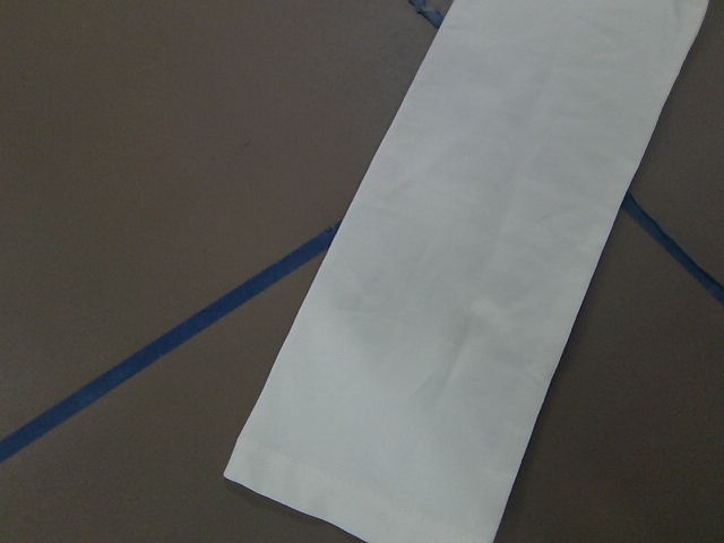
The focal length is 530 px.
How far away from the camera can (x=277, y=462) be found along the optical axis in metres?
0.24

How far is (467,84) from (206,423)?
0.23 meters

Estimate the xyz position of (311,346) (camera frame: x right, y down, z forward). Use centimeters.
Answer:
(-2.5, 3.5, 25.8)

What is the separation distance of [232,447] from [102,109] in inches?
8.73

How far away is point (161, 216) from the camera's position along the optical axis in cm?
29.3

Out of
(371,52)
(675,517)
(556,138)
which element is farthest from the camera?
(371,52)

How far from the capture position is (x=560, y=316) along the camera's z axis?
9.97 inches

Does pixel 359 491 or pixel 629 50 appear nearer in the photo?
pixel 359 491

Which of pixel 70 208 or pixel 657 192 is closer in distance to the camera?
pixel 657 192

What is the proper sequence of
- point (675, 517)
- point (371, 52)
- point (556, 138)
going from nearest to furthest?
point (675, 517) → point (556, 138) → point (371, 52)

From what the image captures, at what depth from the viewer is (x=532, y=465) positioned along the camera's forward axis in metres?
0.23

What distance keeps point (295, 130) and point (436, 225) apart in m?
0.10

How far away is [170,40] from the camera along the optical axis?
33.9cm

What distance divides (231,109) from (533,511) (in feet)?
0.88

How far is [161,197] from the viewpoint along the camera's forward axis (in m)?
0.30

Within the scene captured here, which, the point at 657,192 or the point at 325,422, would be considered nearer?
the point at 325,422

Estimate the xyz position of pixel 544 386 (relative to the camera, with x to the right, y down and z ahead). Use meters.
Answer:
(0.084, 0.051, 0.242)

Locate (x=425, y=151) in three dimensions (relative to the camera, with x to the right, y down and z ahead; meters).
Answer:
(0.035, -0.069, 0.293)

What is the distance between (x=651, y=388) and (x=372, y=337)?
0.13m

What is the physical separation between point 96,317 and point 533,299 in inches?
8.79

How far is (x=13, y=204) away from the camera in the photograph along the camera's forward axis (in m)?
0.30

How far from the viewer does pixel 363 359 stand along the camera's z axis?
25.2cm

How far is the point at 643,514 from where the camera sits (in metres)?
0.22
